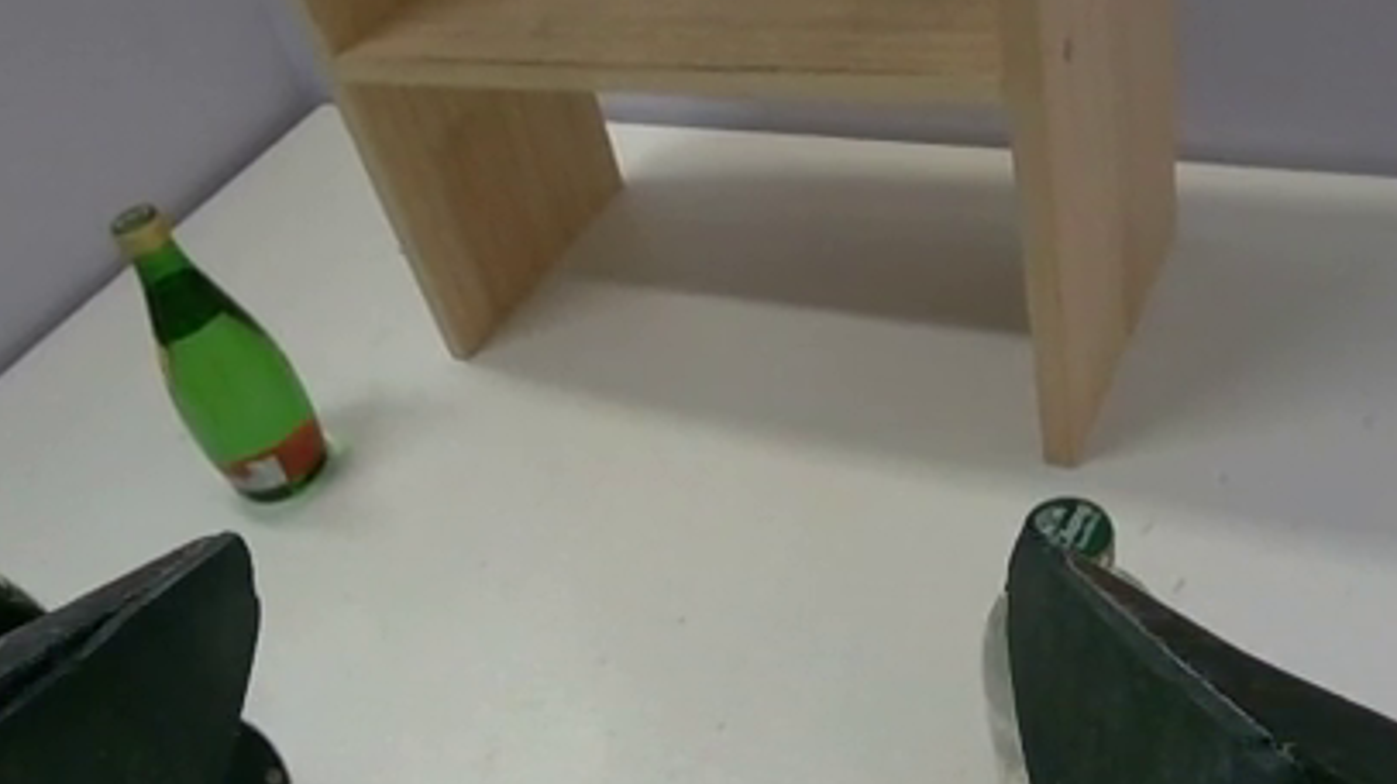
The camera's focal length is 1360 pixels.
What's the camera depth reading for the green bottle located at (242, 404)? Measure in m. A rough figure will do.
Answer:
Around 0.76 metres.
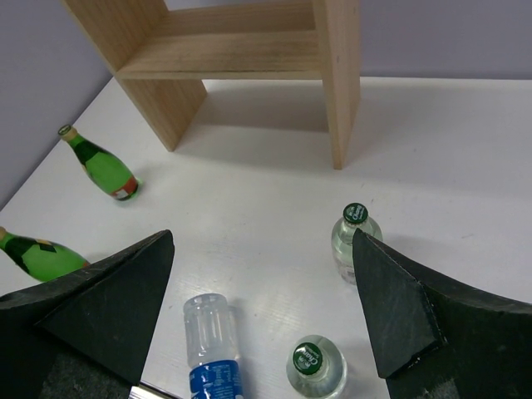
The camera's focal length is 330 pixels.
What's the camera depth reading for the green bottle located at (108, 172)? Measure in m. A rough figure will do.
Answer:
Around 0.63 metres.
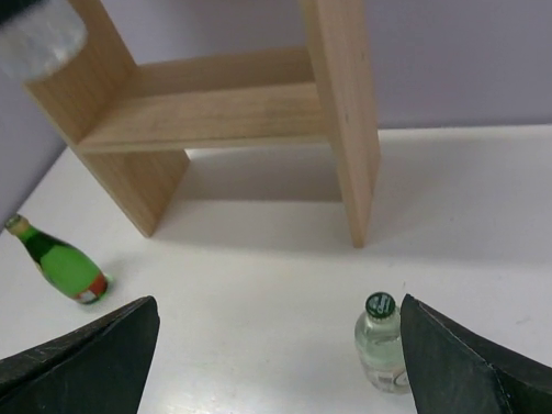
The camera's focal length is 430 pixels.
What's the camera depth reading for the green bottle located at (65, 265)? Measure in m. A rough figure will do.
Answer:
Around 0.65 metres.
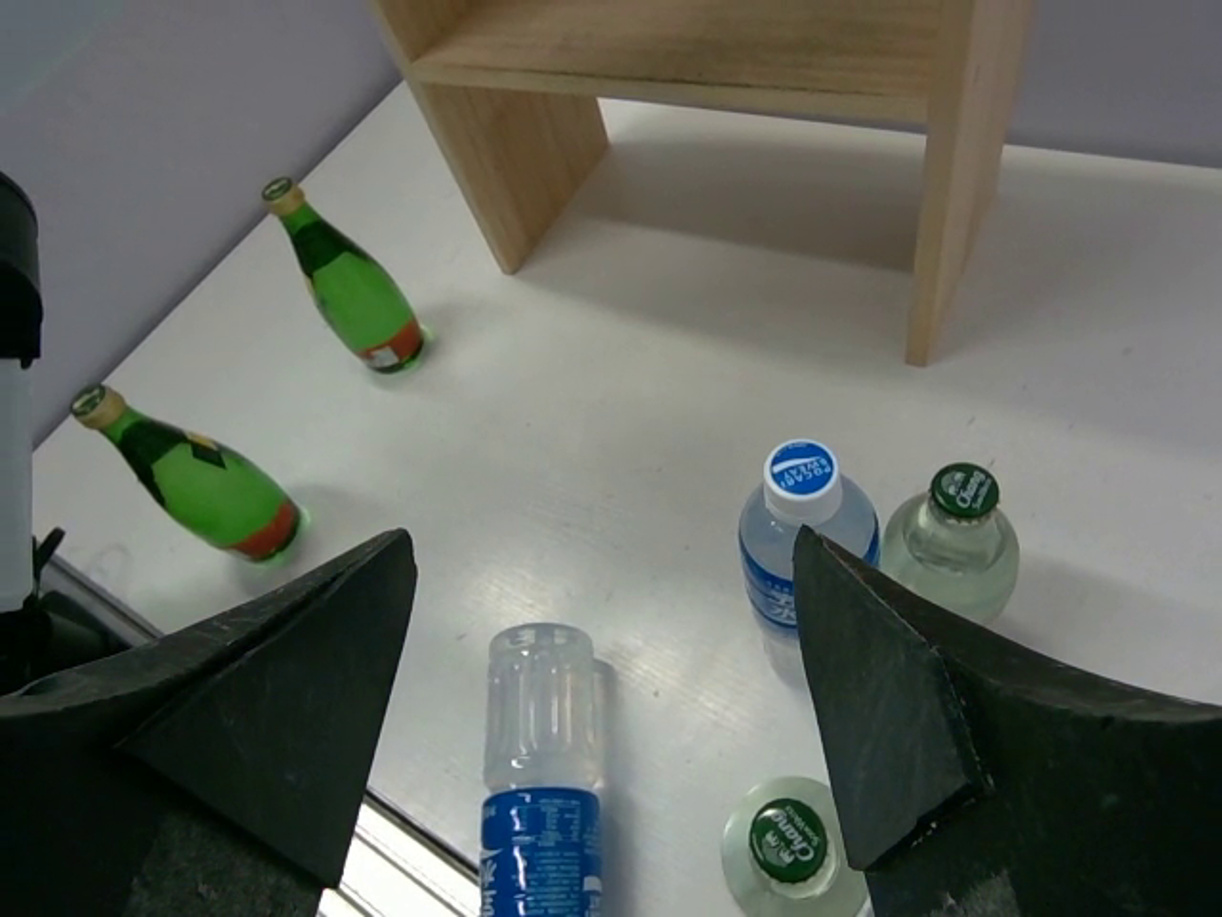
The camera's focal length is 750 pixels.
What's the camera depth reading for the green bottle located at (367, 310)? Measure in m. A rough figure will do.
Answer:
Around 0.63 metres.
